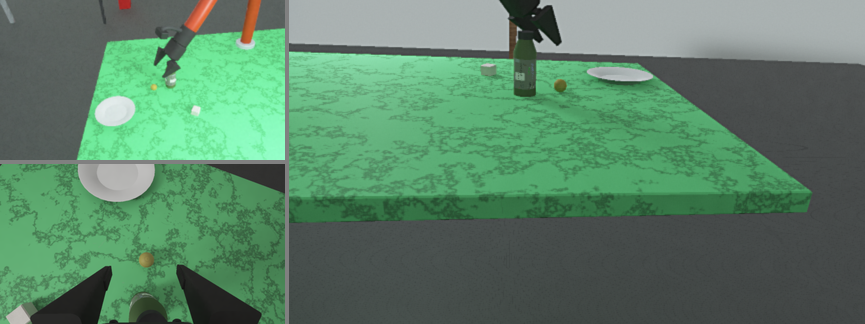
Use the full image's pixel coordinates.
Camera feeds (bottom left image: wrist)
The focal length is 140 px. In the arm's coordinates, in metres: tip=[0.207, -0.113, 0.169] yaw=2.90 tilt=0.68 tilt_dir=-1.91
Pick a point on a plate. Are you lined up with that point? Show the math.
Plate: at (116, 180)
Spot straight below the gripper: (139, 272)
Offset right in the image ≈ -0.047 m
Offset up in the image ≈ 0.186 m
Image right, in the arm's axes = (cos(yaw), sin(yaw)) = (cos(2.90), sin(2.90)) = (-0.971, 0.239)
Image up, in the arm's axes = (-sin(yaw), cos(yaw)) = (-0.239, -0.971)
Move = offset right * image right + offset up * image up = -0.047 * (-0.971, 0.239) + 0.186 * (-0.239, -0.971) = (0.001, -0.192) m
Goal = tip + move = (0.207, -0.113) + (0.001, -0.192) = (0.208, -0.305) m
Length of the move = sqrt(0.001^2 + (-0.192)^2) = 0.192 m
Lined up (within 0.02 m)? 0.192 >= 0.02, so no
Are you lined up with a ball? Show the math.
Ball: at (146, 259)
Spot straight below the gripper: (139, 272)
Offset right in the image ≈ 0.010 m
Offset up in the image ≈ 0.020 m
Image right, in the arm's axes = (cos(yaw), sin(yaw)) = (cos(2.90), sin(2.90)) = (-0.971, 0.239)
Image up, in the arm's axes = (-sin(yaw), cos(yaw)) = (-0.239, -0.971)
Move = offset right * image right + offset up * image up = 0.010 * (-0.971, 0.239) + 0.020 * (-0.239, -0.971) = (-0.014, -0.017) m
Goal = tip + move = (0.207, -0.113) + (-0.014, -0.017) = (0.193, -0.130) m
Length of the move = sqrt((-0.014)^2 + (-0.017)^2) = 0.022 m
Lined up (within 0.02 m)? 0.022 >= 0.02, so no
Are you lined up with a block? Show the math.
Block: at (22, 314)
Spot straight below the gripper: (139, 272)
Offset right in the image ≈ -0.170 m
Offset up in the image ≈ -0.057 m
Image right, in the arm's axes = (cos(yaw), sin(yaw)) = (cos(2.90), sin(2.90)) = (-0.971, 0.239)
Image up, in the arm's axes = (-sin(yaw), cos(yaw)) = (-0.239, -0.971)
Move = offset right * image right + offset up * image up = -0.170 * (-0.971, 0.239) + (-0.057) * (-0.239, -0.971) = (0.179, 0.015) m
Goal = tip + move = (0.207, -0.113) + (0.179, 0.015) = (0.386, -0.098) m
Length of the move = sqrt(0.179^2 + 0.015^2) = 0.180 m
Lined up (within 0.02 m)? 0.180 >= 0.02, so no
